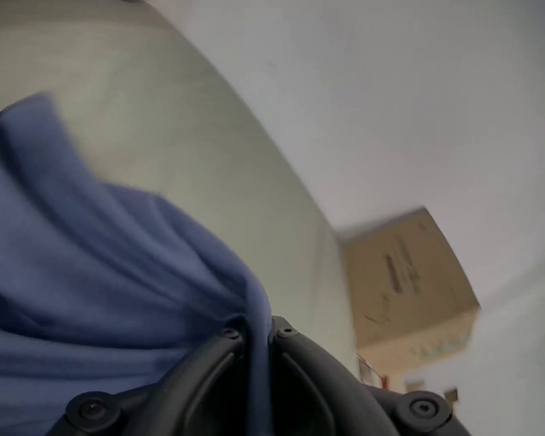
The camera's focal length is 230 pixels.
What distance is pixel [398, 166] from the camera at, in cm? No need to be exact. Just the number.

92

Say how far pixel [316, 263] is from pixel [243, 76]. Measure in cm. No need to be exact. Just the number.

73

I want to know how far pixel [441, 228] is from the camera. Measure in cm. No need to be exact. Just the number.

107

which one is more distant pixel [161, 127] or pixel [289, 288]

pixel [289, 288]

